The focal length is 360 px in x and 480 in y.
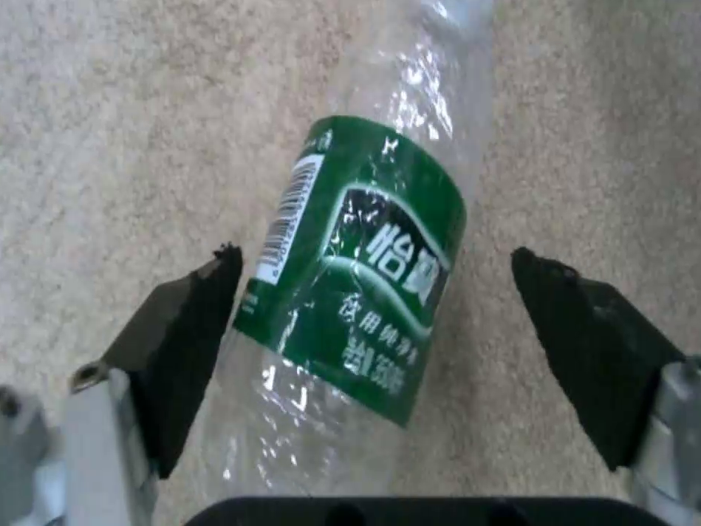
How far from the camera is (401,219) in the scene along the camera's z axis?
9.3cm

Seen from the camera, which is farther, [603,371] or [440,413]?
[440,413]

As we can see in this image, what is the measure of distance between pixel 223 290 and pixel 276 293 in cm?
3.0

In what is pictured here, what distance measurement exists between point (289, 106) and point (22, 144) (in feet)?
0.395

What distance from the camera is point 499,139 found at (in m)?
0.159

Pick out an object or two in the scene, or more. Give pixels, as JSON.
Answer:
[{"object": "clear green-labelled bottle", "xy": [357, 270]}]

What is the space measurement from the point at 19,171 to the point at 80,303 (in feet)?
0.183

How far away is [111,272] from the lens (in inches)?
5.96

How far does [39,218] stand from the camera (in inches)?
6.13

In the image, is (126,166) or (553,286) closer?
(553,286)

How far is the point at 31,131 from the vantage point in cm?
16.2

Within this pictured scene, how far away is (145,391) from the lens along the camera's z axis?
0.072 m

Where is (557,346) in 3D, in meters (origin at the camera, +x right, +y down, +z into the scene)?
(0.059, 0.018, 0.102)

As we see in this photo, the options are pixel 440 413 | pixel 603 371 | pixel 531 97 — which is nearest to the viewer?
pixel 603 371

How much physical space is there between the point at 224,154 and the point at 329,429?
11.0 cm

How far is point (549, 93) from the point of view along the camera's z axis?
163mm

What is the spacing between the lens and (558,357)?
4.01 inches

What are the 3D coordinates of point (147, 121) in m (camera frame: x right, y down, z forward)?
(-0.092, -0.048, 0.163)
